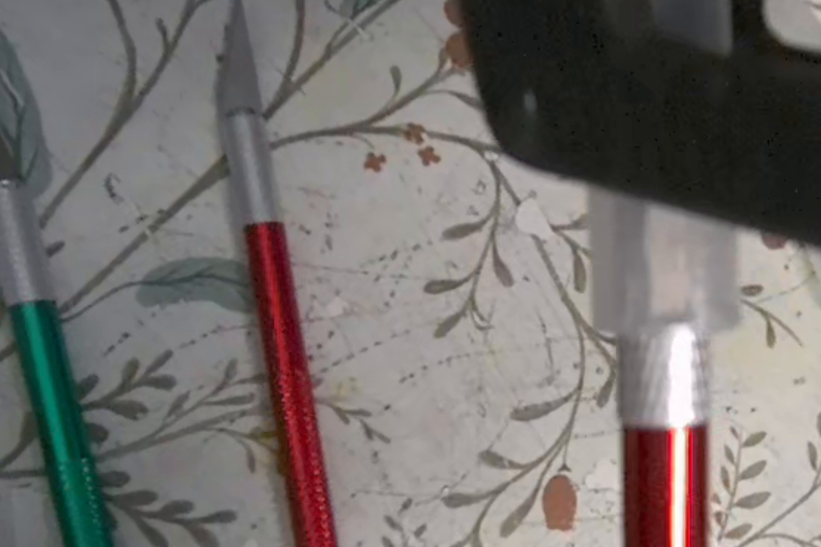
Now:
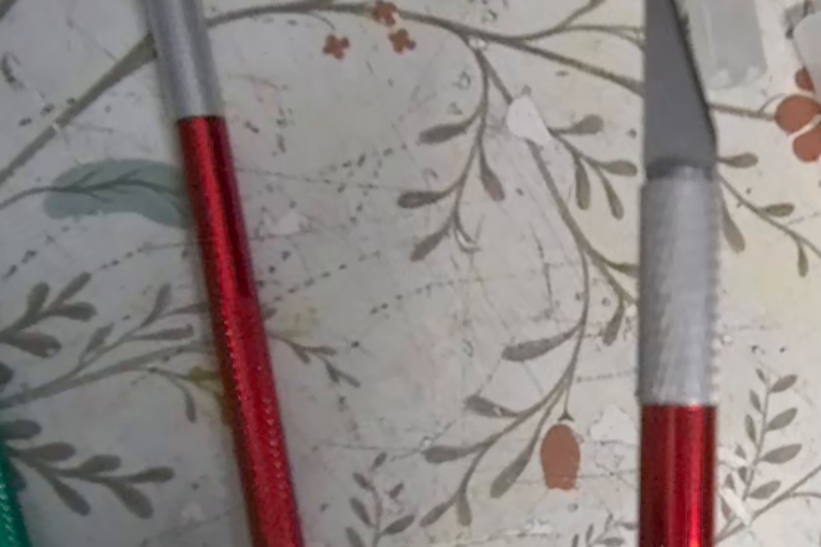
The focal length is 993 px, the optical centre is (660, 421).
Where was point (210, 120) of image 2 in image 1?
[271, 224]
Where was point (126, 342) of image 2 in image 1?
[199, 407]
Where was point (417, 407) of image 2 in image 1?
[438, 460]
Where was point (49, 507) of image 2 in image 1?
[135, 543]
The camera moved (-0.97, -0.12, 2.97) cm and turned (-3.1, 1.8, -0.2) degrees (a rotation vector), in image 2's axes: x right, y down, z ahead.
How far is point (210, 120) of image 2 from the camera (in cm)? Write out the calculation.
In image 1: (271, 224)
Lens distortion: small, but non-square pixels can throw off triangulation
Depth by eye: about 15.3 cm
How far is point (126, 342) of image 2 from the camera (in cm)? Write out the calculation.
In image 1: (199, 407)
Lens distortion: small
Corrected for the turn = (199, 407) rotated by (3.1, -1.8, 0.2) degrees = (160, 351)
Disparity in x = 160 - 126 = 34 px
Pixels from centre = 160 - 660 = -500 px
Depth = (focal length * move right - pixels from centre * move ahead) / disparity = (993 * (-0.97) - (-500) * 2.97) / 34 = (-963.21 - (-1485)) / 34 = 521.79 / 34 = 15.3 cm
